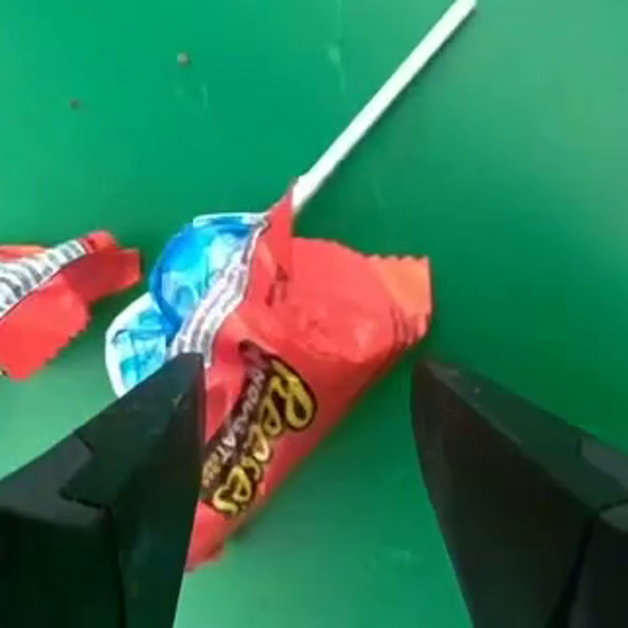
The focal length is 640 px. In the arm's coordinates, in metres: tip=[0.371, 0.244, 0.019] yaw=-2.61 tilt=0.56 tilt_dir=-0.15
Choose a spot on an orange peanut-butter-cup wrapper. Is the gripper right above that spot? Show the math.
Orange peanut-butter-cup wrapper: at (266, 404)
Spot straight below the gripper: (313, 383)
Error right in the picture ≈ -0.003 m
Error up in the picture ≈ -0.002 m
Picture right, in the arm's axes = (cos(yaw), sin(yaw)) = (cos(-2.61), sin(-2.61)) = (-0.862, -0.507)
Picture up, in the arm's axes = (-sin(yaw), cos(yaw)) = (0.507, -0.862)
Move = error right × picture right + error up × picture up = -0.003 × (-0.862, -0.507) + (-0.002) × (0.507, -0.862) = (0.002, 0.003) m
New position = tip + move = (0.371, 0.244) + (0.002, 0.003) = (0.373, 0.247) m
Length of the move = √(0.002² + 0.003²) = 0.004 m
Lined up (within 0.02 m)? 0.004 < 0.02, so yes
